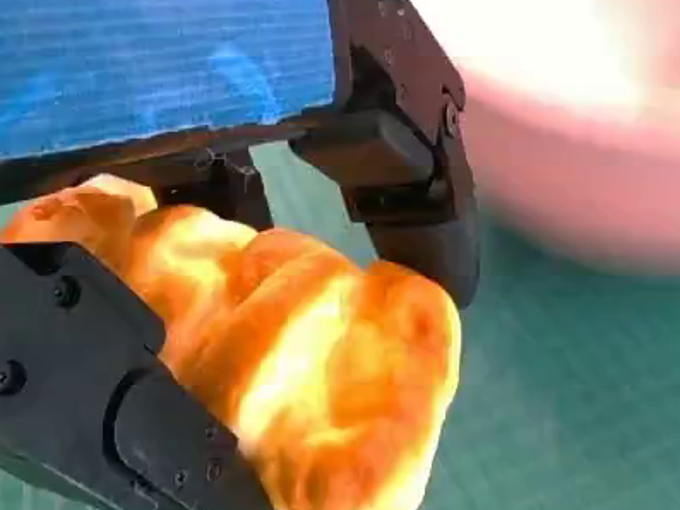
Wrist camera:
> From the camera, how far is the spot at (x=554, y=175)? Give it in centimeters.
21.9 cm.
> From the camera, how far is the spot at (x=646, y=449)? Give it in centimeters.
21.0 cm.
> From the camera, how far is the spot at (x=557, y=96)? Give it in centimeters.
19.5 cm.
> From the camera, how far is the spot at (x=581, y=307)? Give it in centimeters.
25.1 cm.
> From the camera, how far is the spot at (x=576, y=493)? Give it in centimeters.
20.2 cm.
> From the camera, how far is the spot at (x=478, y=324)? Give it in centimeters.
24.9 cm.
